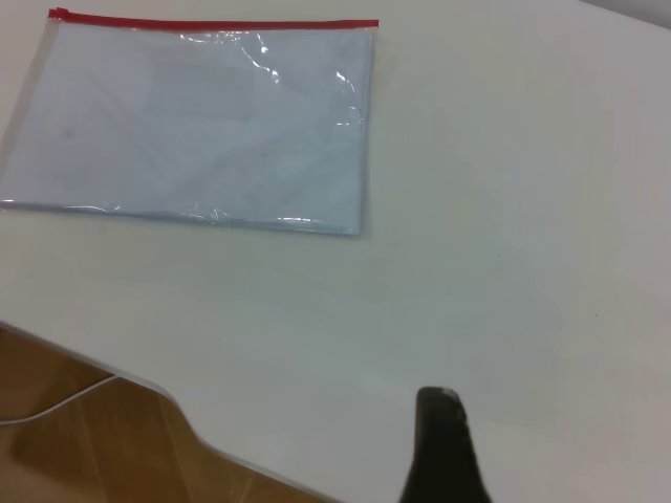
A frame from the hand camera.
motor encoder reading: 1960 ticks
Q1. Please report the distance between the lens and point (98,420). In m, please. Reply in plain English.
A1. 1.233 m, roughly.

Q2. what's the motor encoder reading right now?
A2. 1960 ticks

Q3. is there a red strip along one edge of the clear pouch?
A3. yes, there's a red strip along its top edge.

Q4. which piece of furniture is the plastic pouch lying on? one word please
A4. table

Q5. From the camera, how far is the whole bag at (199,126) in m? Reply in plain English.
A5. Estimated at 0.576 m.

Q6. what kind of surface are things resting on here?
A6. it's a plain white tabletop.

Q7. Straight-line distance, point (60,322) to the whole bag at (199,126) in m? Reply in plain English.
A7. Approximately 0.209 m.

